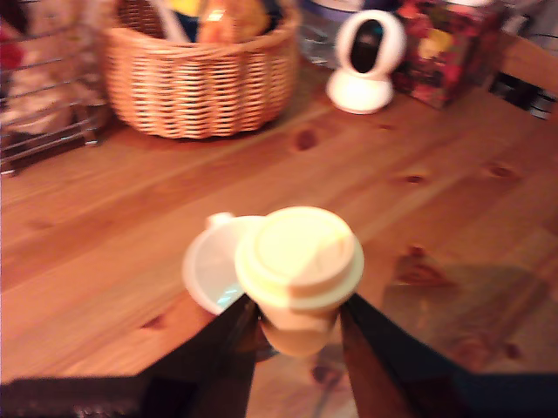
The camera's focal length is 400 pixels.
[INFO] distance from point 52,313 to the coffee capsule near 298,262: 282 mm
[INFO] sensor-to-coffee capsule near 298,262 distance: 96 mm
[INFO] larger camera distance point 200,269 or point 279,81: Point 279,81
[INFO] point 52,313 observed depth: 305 mm
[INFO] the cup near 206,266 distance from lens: 275 mm
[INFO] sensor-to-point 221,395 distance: 90 mm
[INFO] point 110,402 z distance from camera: 55 mm
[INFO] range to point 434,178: 448 mm
